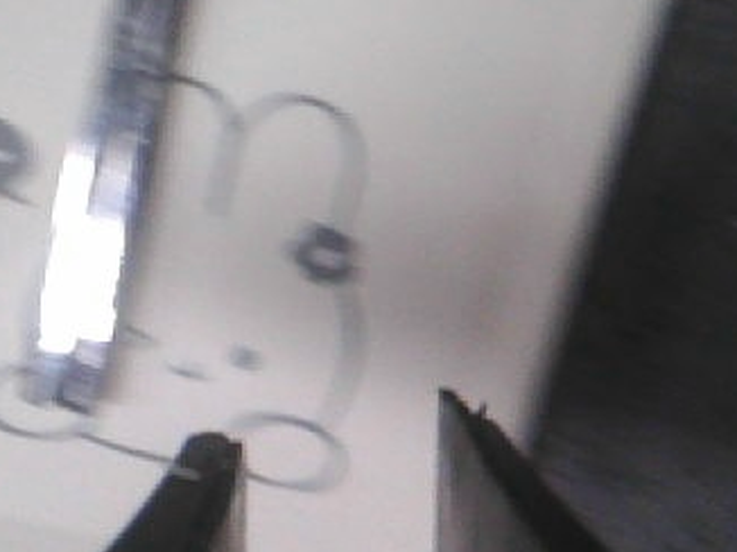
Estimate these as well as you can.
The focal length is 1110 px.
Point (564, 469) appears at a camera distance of two hundred two millimetres.
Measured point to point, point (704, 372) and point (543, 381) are twenty-seven millimetres apart.
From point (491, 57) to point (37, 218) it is eighty-five millimetres.
